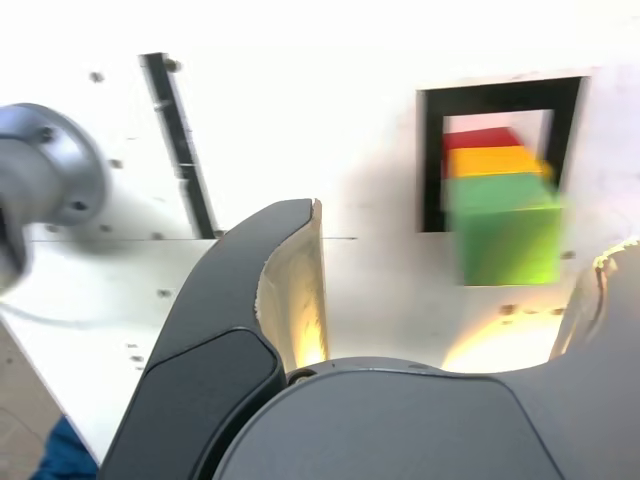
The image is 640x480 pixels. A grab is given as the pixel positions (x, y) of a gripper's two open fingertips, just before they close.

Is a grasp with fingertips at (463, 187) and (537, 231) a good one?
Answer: No

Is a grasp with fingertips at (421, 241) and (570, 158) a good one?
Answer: Yes

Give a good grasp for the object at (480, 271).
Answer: [[437, 170], [561, 247]]

